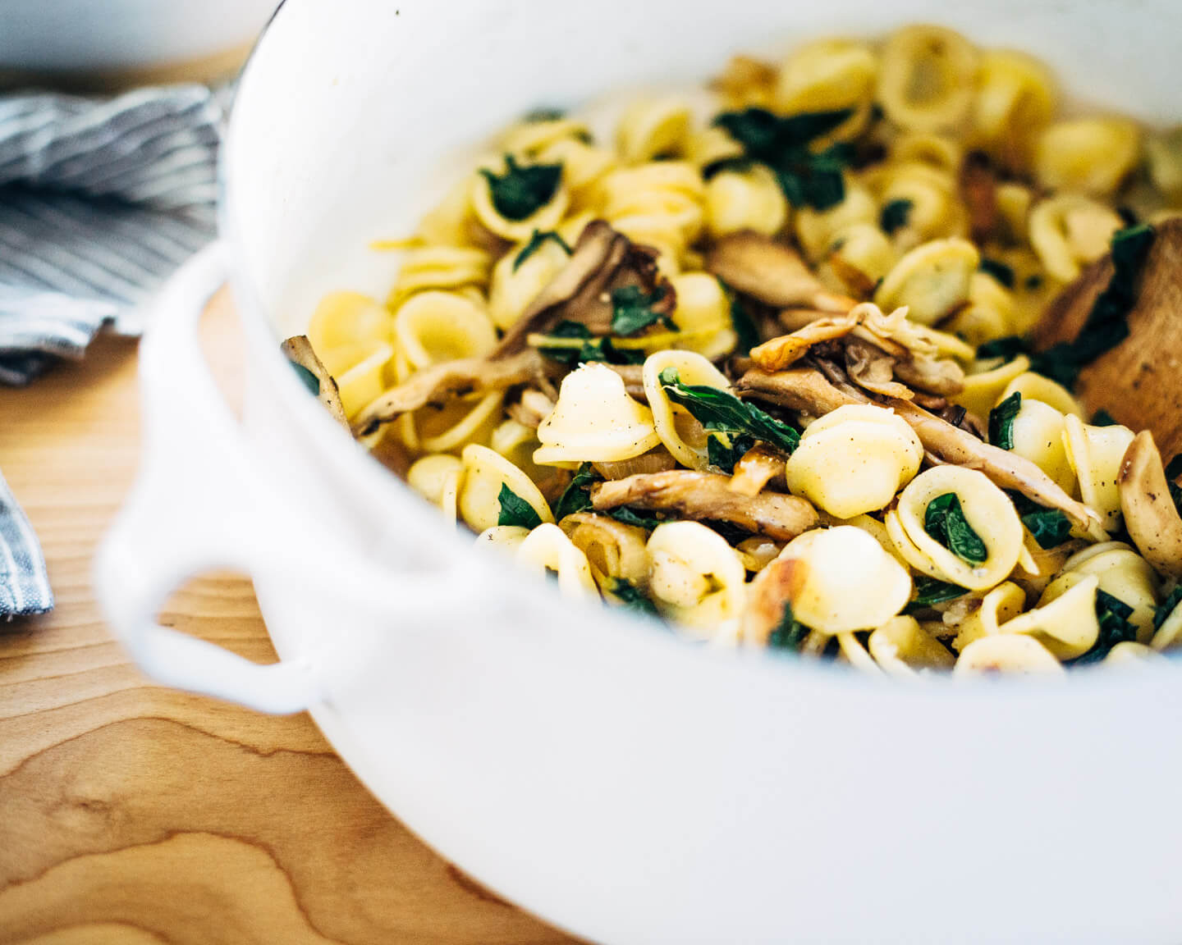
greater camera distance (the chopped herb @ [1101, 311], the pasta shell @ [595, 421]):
chopped herb
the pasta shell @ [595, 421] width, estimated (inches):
0.8
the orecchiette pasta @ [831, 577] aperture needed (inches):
0.7
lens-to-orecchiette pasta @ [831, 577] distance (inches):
8.7
